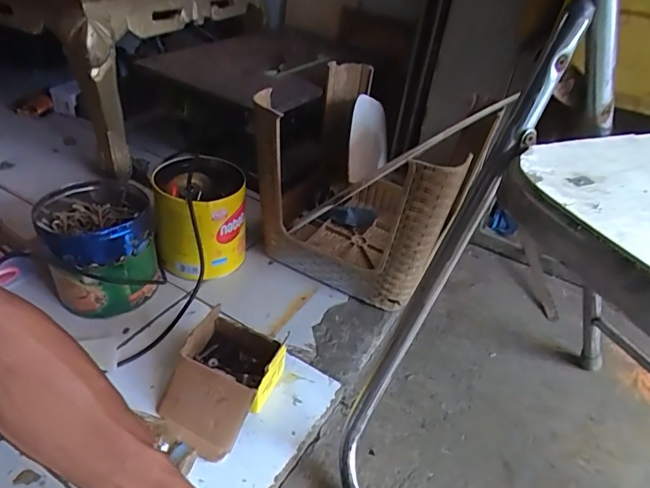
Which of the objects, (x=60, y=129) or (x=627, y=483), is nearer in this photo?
(x=627, y=483)

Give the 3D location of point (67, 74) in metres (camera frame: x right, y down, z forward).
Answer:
(-0.736, -0.483, 1.337)

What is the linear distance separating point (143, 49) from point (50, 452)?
3.995ft

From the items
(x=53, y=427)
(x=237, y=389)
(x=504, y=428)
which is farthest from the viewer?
(x=504, y=428)

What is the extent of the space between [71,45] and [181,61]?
7.14 inches

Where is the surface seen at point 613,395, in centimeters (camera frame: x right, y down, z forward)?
(44.6, 23.5, 72.3)

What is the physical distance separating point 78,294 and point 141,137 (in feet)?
1.75

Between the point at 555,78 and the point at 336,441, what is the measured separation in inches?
19.40

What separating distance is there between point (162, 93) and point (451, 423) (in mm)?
868

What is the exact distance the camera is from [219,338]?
0.68 meters

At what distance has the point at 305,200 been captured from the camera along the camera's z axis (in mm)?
1009

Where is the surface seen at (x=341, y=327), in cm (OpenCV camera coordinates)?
(2.6, 13.3, 74.8)

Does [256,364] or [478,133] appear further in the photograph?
[478,133]

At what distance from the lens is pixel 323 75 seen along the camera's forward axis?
874mm

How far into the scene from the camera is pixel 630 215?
30.3 centimetres

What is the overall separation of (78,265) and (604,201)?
0.61m

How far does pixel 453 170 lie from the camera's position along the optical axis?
23.49 inches

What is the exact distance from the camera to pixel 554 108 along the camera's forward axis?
40.4 cm

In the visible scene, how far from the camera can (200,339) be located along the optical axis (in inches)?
25.26

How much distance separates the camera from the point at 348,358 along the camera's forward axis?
706 mm

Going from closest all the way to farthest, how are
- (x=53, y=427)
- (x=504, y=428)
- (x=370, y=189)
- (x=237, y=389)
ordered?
(x=53, y=427) → (x=237, y=389) → (x=504, y=428) → (x=370, y=189)

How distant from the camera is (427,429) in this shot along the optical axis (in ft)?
2.11

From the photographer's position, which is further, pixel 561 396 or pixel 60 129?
pixel 60 129
